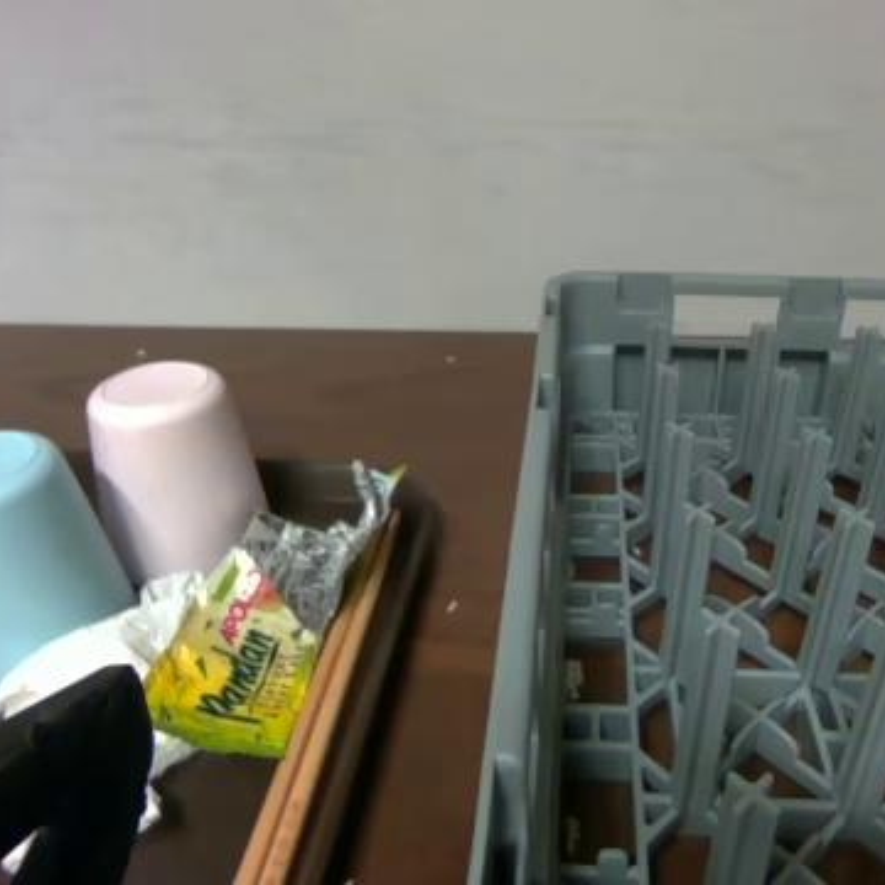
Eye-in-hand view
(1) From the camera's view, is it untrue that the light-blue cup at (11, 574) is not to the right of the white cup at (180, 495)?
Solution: no
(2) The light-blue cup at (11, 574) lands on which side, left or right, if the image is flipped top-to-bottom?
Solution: left
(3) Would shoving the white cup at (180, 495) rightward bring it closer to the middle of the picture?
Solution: yes
